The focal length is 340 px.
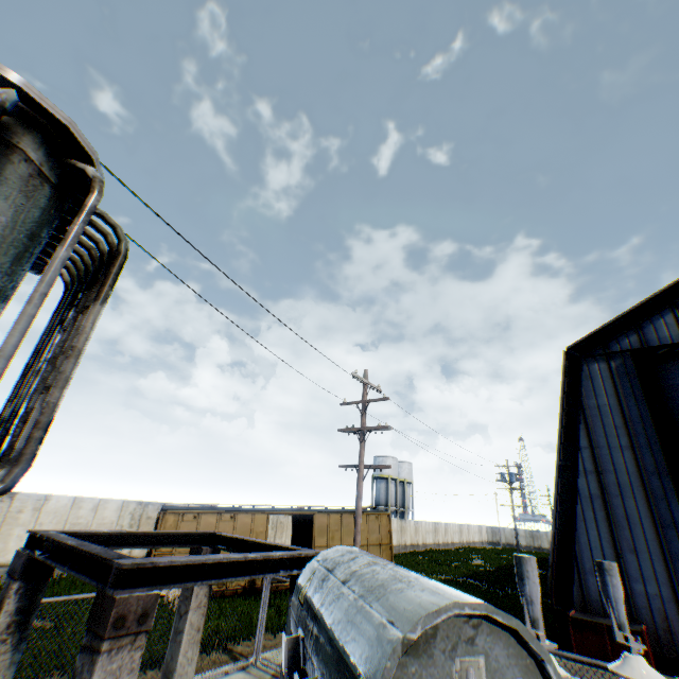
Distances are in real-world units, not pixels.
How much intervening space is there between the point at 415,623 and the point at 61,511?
2247 cm

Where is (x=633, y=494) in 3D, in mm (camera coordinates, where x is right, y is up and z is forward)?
(10806, -5705, 12461)

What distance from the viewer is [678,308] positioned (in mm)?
13898

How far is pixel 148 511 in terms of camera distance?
2005cm

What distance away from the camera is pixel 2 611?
3389 millimetres

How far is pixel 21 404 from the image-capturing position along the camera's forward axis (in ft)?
10.0

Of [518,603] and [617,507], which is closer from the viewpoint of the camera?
[617,507]

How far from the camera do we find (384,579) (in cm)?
169

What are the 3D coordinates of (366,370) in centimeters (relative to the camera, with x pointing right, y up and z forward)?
(116, -134, 1451)

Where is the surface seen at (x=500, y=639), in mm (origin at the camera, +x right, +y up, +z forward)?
(608, -1133, 1283)

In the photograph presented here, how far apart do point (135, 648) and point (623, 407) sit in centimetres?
1708

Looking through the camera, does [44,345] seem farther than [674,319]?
No

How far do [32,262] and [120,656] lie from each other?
2927 mm

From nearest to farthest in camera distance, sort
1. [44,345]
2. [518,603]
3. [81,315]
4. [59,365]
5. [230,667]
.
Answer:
1. [59,365]
2. [81,315]
3. [44,345]
4. [230,667]
5. [518,603]

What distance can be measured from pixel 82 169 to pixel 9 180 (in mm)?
494

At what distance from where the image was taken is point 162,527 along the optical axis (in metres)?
15.4

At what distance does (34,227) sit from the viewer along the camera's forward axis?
2.48 meters

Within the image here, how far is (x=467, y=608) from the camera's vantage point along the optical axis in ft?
4.16

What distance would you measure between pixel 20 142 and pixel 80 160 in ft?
1.51

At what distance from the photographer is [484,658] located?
124cm

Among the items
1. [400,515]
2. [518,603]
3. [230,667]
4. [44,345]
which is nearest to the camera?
[44,345]

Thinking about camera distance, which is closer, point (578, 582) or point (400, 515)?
point (578, 582)

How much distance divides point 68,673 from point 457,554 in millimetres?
46308
